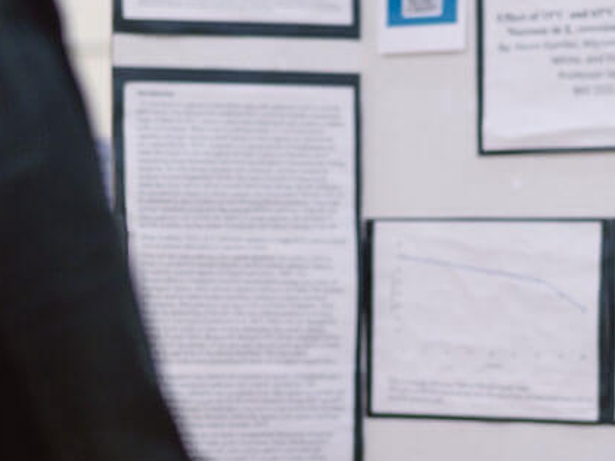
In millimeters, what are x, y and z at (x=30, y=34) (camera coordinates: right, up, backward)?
(-117, 83, -687)

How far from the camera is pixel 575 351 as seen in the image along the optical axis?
7.66ft

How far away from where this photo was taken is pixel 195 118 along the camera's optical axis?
2430 mm

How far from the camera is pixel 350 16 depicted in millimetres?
2450

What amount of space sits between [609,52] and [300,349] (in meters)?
0.66

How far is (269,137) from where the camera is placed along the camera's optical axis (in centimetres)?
243

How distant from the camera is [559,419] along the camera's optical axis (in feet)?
7.66

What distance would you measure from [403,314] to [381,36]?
17.2 inches

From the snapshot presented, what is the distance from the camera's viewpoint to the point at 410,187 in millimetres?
2433

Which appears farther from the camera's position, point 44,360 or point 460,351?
point 460,351

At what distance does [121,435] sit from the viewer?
26.8 inches

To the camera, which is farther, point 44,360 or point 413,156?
point 413,156

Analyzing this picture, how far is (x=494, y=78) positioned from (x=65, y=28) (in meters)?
1.72

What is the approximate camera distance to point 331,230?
2433 mm

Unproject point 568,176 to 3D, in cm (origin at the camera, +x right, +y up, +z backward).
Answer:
(40, 8, -236)

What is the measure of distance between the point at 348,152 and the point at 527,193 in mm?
286

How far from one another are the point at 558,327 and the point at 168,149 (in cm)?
66

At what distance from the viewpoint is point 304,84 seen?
8.01 ft

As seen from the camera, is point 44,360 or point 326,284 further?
point 326,284

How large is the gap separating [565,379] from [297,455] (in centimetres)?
43

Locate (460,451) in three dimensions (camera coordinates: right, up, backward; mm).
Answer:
(237, -343, -2388)
